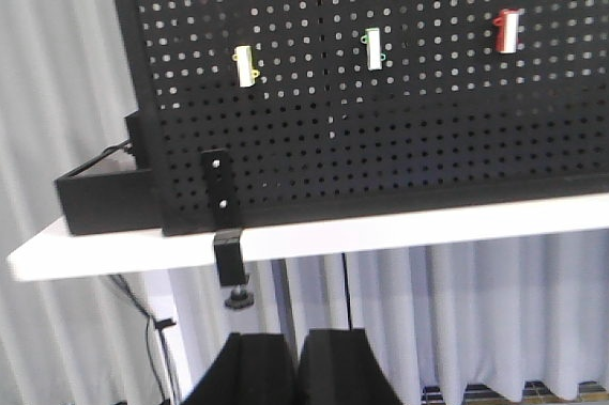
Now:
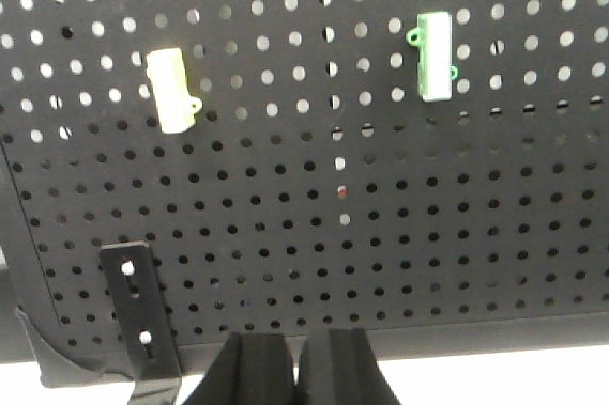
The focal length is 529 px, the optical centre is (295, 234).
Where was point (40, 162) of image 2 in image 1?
[173, 105]
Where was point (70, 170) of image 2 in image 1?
[188, 109]
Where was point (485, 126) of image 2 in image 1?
[401, 84]
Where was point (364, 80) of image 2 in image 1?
[340, 61]
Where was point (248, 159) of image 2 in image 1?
[281, 102]
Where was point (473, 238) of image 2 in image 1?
[399, 145]
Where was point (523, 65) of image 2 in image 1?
[418, 53]
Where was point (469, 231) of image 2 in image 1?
[396, 140]
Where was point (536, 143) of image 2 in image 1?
[427, 93]
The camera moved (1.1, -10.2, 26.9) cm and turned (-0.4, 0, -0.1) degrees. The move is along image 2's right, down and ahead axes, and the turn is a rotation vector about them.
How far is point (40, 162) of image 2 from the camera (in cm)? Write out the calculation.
Match in image 1: (173, 105)
Lens distortion: small
With the camera's turn undone = (173, 105) rotated by (0.4, 0, 0.1) degrees = (173, 101)
Parallax in x = 173 − 40 = 133 px
Pixels from centre = 173 − 295 = -122 px
Depth = (focal length × move right − pixels from centre × move ahead) / parallax = (529 × 1.1 − (-122) × 26.9) / 133 = (581.9 − (-3281.8)) / 133 = 3863.7 / 133 = 29.1 cm
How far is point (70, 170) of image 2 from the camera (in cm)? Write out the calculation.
Match in image 1: (188, 109)
Lens distortion: small
With the camera's turn undone = (188, 109) rotated by (0.4, 0, 0.1) degrees = (188, 105)
Parallax in x = 188 − 70 = 118 px
Pixels from centre = 188 − 295 = -107 px
Depth = (focal length × move right − pixels from centre × move ahead) / parallax = (529 × 1.1 − (-107) × 26.9) / 118 = (581.9 − (-2878.3)) / 118 = 3460.2 / 118 = 29.3 cm
